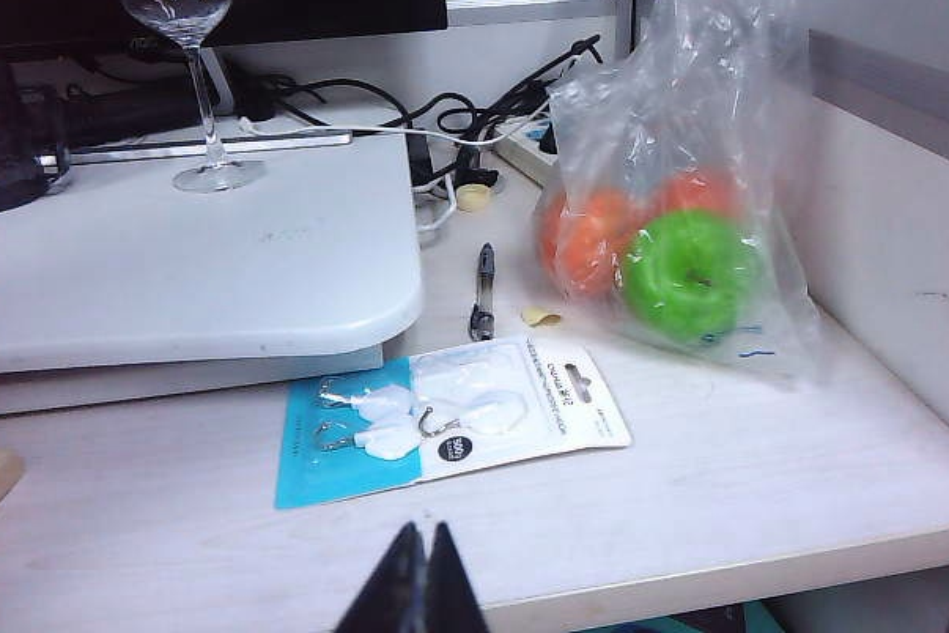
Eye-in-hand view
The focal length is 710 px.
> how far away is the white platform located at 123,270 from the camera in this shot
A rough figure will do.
44 centimetres
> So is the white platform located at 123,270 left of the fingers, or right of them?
left
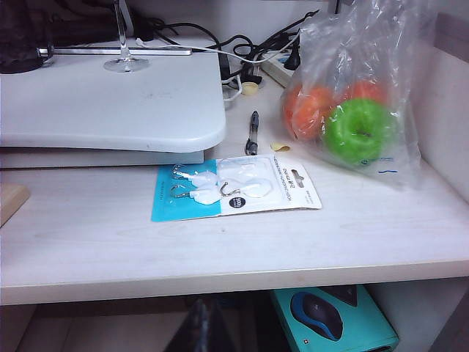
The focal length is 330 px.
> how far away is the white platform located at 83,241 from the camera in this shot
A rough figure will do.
31 centimetres
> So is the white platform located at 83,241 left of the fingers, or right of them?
left
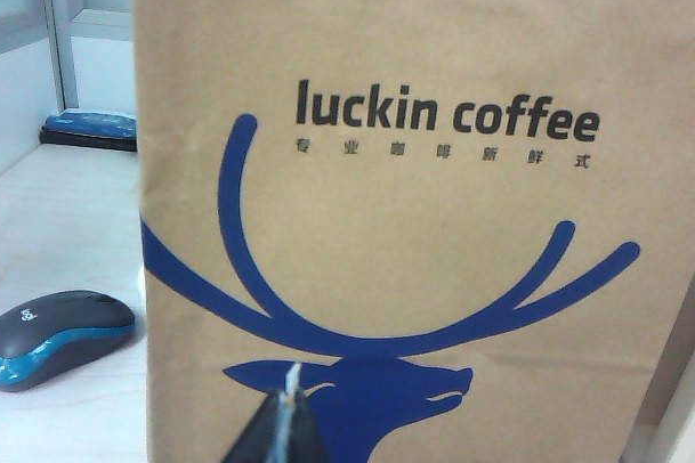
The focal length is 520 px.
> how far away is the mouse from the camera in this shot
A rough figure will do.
32 centimetres
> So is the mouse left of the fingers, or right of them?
left
